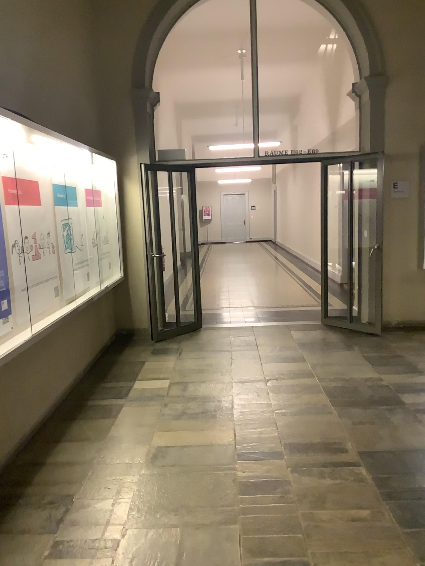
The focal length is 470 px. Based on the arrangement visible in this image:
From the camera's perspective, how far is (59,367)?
3906 millimetres

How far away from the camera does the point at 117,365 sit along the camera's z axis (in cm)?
483

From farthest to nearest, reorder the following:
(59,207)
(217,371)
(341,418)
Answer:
(217,371), (59,207), (341,418)

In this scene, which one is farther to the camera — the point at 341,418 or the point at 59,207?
the point at 59,207

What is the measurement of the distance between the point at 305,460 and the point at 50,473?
156 centimetres

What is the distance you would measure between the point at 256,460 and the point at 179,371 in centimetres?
177

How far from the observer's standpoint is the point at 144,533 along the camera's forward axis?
2.29 m

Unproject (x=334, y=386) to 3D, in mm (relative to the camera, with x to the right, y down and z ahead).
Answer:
(1045, 939, 3973)

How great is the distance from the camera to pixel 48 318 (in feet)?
11.7

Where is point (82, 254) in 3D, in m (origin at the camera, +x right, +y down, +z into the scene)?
(-1.25, -0.22, 4.50)

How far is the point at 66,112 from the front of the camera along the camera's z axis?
4277 mm

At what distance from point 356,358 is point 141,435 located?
2.40m

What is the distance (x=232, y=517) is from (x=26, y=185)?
8.25 feet

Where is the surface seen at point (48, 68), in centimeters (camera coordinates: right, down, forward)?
(-138, -176, 394)

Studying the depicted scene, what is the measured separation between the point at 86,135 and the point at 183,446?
332 centimetres

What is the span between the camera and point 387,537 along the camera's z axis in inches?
85.9

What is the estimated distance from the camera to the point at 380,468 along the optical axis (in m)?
2.73

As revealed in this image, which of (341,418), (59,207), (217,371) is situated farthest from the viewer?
(217,371)

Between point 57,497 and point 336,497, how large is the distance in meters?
1.53

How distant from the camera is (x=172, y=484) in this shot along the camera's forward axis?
8.81ft

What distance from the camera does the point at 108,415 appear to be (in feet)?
11.9
